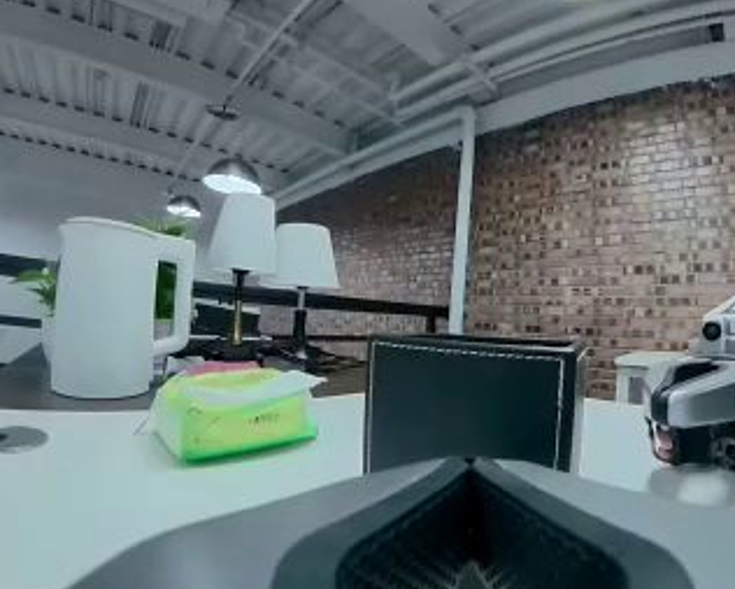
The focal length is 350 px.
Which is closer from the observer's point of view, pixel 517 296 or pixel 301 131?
pixel 517 296

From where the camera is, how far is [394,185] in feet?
11.216

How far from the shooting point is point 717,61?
3.662 ft

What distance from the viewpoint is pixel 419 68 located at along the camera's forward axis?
271.6 centimetres

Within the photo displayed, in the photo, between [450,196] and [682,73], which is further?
[450,196]

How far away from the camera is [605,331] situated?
162.9cm

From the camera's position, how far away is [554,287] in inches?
75.32

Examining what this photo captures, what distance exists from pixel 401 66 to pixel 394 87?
19.6cm

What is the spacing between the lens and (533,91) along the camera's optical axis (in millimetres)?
2171

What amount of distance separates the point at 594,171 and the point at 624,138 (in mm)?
277

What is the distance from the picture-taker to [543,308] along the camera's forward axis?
6.497 ft

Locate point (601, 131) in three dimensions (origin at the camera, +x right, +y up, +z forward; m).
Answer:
(1.405, 1.043, 1.730)

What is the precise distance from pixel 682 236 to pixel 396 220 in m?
2.474

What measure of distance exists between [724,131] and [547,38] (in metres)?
1.219

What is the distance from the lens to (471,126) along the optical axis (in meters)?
2.497

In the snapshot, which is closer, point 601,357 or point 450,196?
point 601,357

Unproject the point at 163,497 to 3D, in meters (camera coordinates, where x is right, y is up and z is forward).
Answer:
(-0.155, -0.144, 0.234)

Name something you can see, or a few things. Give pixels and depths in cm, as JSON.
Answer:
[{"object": "holder", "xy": [473, 403], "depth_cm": 17.4}]
